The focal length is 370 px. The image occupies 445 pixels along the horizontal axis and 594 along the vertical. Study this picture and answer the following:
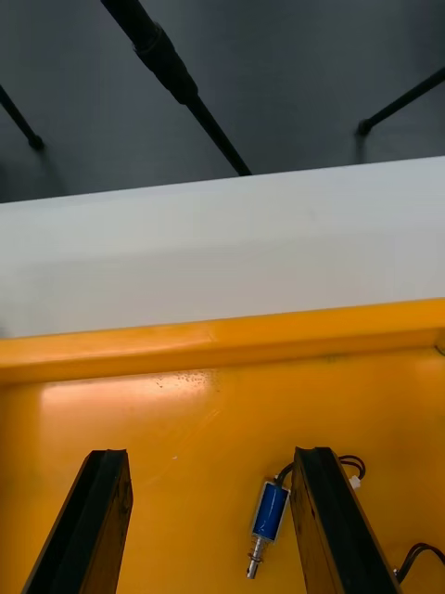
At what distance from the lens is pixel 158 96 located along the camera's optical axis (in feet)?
4.193

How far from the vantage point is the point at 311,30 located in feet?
4.335

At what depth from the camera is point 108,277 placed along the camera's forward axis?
0.889ft

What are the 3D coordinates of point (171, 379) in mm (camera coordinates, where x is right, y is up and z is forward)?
(-28, -61, 246)

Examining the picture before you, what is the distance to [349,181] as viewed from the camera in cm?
28.5

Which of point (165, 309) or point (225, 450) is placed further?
point (165, 309)

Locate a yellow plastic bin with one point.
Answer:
[223,336]

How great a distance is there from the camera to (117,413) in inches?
9.49

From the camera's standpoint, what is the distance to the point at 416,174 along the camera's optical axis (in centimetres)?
28.4

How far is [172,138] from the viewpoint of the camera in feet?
4.025

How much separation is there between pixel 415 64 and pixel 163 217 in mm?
1422

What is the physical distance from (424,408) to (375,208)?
5.76 inches

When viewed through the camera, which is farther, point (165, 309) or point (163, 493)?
point (165, 309)

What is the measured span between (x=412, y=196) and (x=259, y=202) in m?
0.118

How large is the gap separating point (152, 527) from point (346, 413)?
140 millimetres

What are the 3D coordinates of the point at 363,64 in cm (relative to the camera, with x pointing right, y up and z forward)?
(52.8, 78.4, 126.5)

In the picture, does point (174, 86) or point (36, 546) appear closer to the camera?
point (36, 546)

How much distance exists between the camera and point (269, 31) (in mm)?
1329
